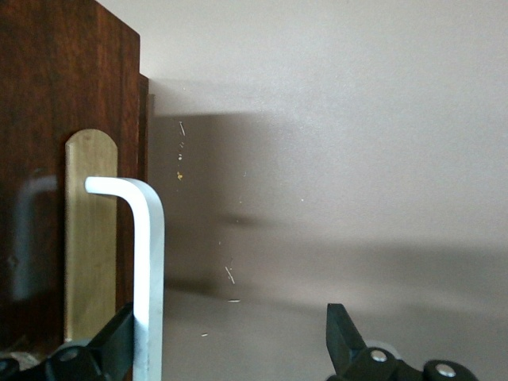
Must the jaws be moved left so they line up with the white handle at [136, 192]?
yes
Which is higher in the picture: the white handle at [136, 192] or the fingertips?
the white handle at [136, 192]
